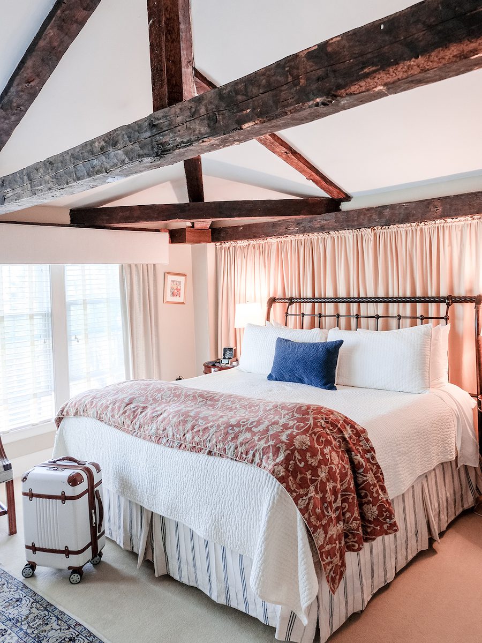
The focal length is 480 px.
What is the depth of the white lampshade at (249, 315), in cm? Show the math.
Opposite edges: (234, 315), (264, 315)
True size ≈ 28.9 cm
Size in pixels = 264 - 234 = 30 px
Depth = focal length * true size / size in pixels = 480 * 28.9 / 30 = 462.4 cm
